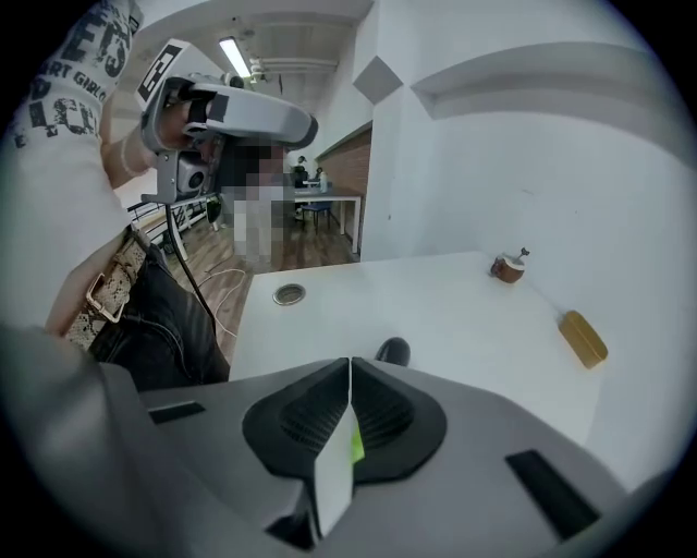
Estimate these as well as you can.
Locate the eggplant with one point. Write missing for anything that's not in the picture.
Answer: x=392, y=352
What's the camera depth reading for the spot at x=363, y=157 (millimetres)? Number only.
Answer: 1803
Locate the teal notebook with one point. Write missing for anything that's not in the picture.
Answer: missing
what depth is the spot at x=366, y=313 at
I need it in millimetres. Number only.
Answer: 306
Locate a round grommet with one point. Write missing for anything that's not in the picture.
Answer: x=288, y=293
